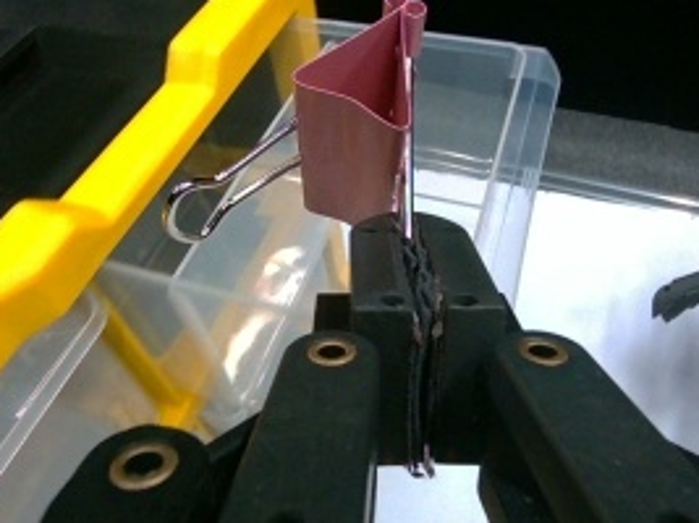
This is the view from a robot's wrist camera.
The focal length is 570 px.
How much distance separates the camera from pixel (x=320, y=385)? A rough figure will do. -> 67 millimeters
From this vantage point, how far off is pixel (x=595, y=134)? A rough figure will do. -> 1370 millimeters
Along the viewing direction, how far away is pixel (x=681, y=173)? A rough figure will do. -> 1299 millimeters
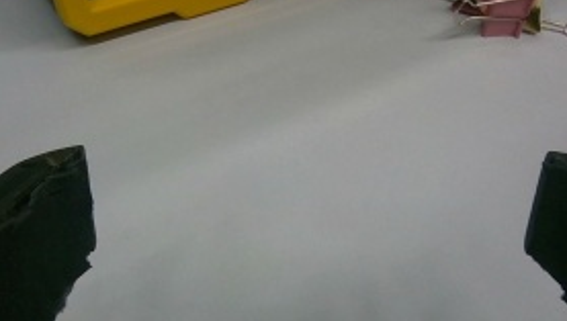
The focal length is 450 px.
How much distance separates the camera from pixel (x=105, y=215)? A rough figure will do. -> 192 millimeters
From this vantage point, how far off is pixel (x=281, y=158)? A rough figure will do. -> 221 millimeters
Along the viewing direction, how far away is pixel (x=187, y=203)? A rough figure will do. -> 199 millimeters
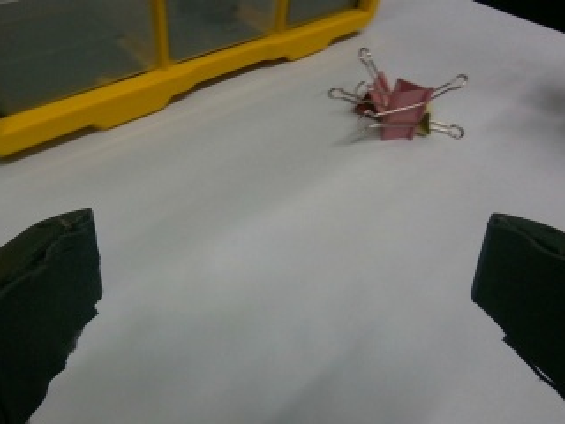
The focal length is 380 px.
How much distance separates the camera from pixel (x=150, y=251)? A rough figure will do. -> 203 millimeters
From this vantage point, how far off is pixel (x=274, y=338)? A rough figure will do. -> 183 millimeters
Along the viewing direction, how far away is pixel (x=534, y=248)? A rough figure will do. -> 78 millimeters
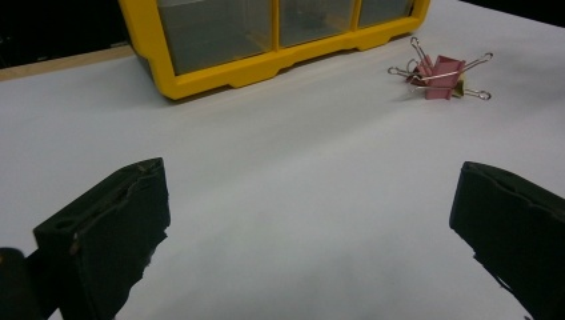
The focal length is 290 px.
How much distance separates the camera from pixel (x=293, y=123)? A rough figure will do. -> 276 millimeters
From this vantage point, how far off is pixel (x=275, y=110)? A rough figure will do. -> 291 millimeters
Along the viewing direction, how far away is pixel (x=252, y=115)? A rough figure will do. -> 284 millimeters
